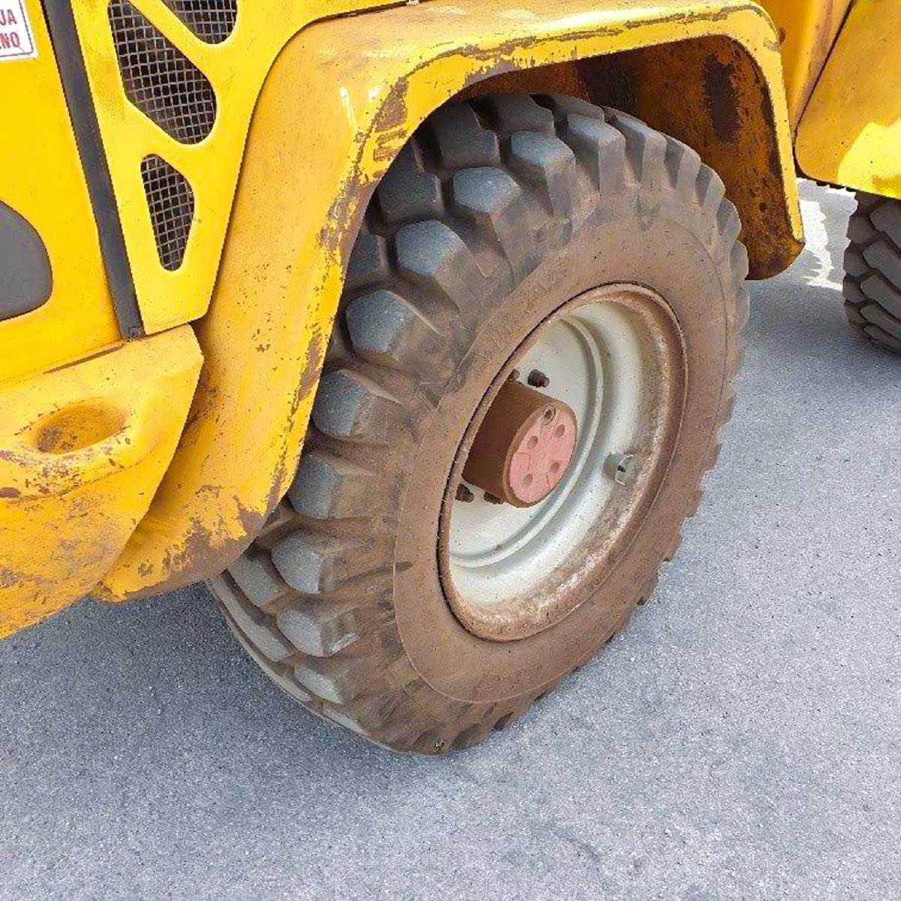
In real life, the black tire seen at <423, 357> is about 0.95 m long.
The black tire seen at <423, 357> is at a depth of 2.01 m.
